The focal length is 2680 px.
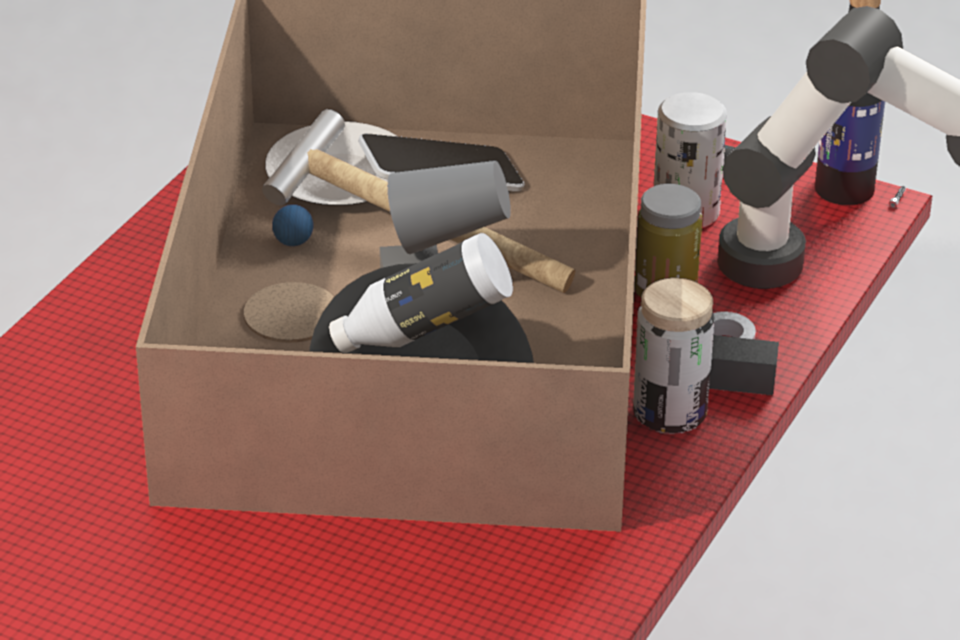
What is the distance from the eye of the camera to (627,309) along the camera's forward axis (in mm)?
2220

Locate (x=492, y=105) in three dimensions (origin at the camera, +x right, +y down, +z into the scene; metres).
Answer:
(0.013, -0.217, 2.714)

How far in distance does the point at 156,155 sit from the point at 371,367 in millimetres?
1915

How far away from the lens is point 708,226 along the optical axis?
2.612 meters

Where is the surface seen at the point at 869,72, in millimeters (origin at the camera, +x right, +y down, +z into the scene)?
(339, -215, 2333)

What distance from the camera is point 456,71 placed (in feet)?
8.835

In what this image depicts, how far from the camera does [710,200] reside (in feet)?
8.493

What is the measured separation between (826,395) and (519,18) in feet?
3.582

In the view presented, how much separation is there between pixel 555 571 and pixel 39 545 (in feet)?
1.412

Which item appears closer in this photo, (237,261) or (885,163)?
(237,261)

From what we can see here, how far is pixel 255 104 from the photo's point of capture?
2.734m

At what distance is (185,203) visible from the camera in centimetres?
235.0

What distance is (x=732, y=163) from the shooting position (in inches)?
97.20

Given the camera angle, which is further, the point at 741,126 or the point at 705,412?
the point at 741,126

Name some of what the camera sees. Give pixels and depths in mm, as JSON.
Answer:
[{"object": "hammer", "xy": [377, 194], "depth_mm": 2553}, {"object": "coaster", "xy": [286, 311], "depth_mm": 2485}]

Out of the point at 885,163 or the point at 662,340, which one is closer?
the point at 662,340

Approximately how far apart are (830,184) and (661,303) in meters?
0.406

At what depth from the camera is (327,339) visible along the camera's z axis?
92.07 inches
